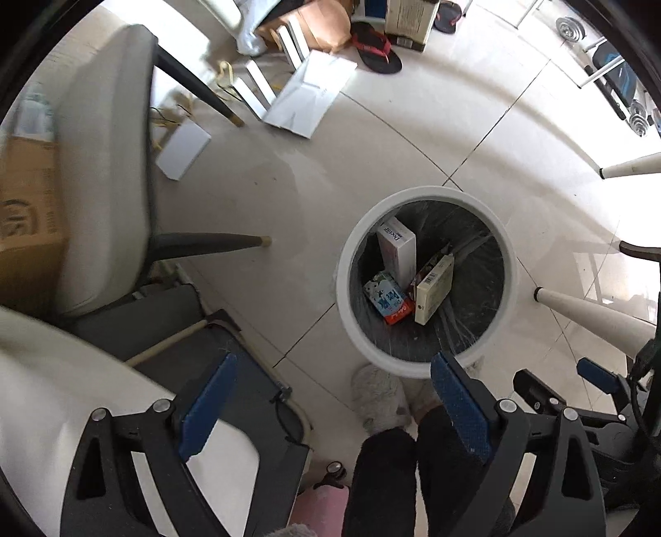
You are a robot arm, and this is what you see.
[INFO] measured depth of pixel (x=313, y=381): 24.8 inches
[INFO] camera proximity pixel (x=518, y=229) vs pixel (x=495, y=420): Pixel (x=495, y=420)
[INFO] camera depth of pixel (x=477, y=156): 20.0 inches
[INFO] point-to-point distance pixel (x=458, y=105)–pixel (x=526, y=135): 8.7 inches
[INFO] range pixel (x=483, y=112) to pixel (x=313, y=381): 34.0 inches
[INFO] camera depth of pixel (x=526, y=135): 18.5 inches
